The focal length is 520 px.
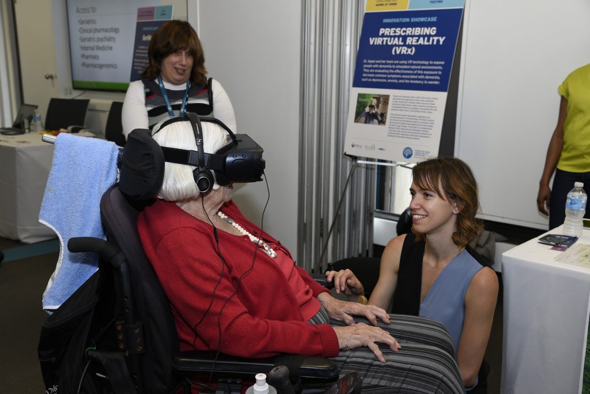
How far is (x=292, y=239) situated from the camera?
3.92m

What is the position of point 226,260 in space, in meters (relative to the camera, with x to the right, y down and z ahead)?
(-0.17, 0.16, 1.32)

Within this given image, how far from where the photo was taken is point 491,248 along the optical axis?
11.0ft

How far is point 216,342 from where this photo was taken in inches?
48.9

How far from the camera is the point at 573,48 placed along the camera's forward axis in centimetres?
291

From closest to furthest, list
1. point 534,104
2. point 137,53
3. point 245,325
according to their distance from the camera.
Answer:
point 245,325
point 534,104
point 137,53

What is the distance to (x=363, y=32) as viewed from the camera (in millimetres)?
3176

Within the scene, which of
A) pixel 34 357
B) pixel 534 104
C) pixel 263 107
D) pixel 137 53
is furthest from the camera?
pixel 137 53

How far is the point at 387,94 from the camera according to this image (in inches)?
123

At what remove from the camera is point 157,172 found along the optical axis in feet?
4.00

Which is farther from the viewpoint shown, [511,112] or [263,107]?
[263,107]

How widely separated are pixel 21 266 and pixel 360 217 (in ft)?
8.19

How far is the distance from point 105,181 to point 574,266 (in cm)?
140

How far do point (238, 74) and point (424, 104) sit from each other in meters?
1.66

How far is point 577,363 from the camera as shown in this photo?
1602mm

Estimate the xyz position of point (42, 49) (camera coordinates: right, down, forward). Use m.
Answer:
(-2.99, -1.74, 6.18)

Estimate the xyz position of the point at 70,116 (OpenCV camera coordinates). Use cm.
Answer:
(-233, -84, 542)

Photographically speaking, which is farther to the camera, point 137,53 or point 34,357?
point 137,53

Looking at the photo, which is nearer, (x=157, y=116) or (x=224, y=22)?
(x=157, y=116)

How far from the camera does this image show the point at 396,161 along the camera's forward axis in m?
3.09

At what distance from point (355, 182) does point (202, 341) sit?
2.33 metres

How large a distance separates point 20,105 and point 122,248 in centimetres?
664

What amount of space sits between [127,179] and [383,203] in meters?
3.00
